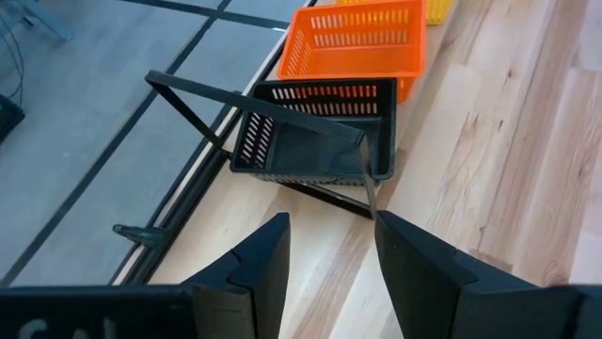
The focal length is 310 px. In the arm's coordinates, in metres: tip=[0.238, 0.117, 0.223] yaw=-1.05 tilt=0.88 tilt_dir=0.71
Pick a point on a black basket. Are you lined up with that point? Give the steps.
Black basket: pixel (285, 153)
Where the gripper would land if lowered straight down: (365, 301)
Error right in the picture: about -0.077 m
Error up in the picture: about 0.162 m
Picture right, in the arm's axes = (cos(yaw), sin(yaw)) = (cos(-1.05), sin(-1.05)) = (0.498, -0.867)
Picture up, in the arm's axes = (-sin(yaw), cos(yaw)) = (0.867, 0.498)
Move = error right * picture right + error up * picture up = -0.077 * (0.498, -0.867) + 0.162 * (0.867, 0.498) = (0.102, 0.147) m
Goal = tip + move = (0.238, 0.117) + (0.102, 0.147) = (0.340, 0.264) m
Distance to move = sqrt(0.102^2 + 0.147^2) = 0.179 m
Lined up (within 0.02 m)? 0.179 >= 0.02, so no
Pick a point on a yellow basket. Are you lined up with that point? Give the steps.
Yellow basket: pixel (434, 13)
Where the gripper would land if lowered straight down: (365, 301)
Error right in the picture: about 0.135 m
Error up in the picture: about 0.368 m
Picture right, in the arm's axes = (cos(yaw), sin(yaw)) = (cos(-1.05), sin(-1.05)) = (0.498, -0.867)
Picture up, in the arm's axes = (-sin(yaw), cos(yaw)) = (0.867, 0.498)
Move = error right * picture right + error up * picture up = 0.135 * (0.498, -0.867) + 0.368 * (0.867, 0.498) = (0.386, 0.066) m
Goal = tip + move = (0.238, 0.117) + (0.386, 0.066) = (0.624, 0.183) m
Distance to move = sqrt(0.386^2 + 0.066^2) = 0.392 m
Lined up (within 0.02 m)? 0.392 >= 0.02, so no
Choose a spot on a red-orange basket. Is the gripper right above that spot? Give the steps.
Red-orange basket: pixel (354, 40)
Where the gripper would land if lowered straight down: (365, 301)
Error right in the picture: about 0.019 m, ignoring height (the point only appears left of the landing spot because of the viewpoint)
Error up in the picture: about 0.312 m
Picture right, in the arm's axes = (cos(yaw), sin(yaw)) = (cos(-1.05), sin(-1.05)) = (0.498, -0.867)
Picture up, in the arm's axes = (-sin(yaw), cos(yaw)) = (0.867, 0.498)
Move = error right * picture right + error up * picture up = 0.019 * (0.498, -0.867) + 0.312 * (0.867, 0.498) = (0.280, 0.139) m
Goal = tip + move = (0.238, 0.117) + (0.280, 0.139) = (0.518, 0.256) m
Distance to move = sqrt(0.280^2 + 0.139^2) = 0.313 m
Lined up (within 0.02 m)? 0.313 >= 0.02, so no
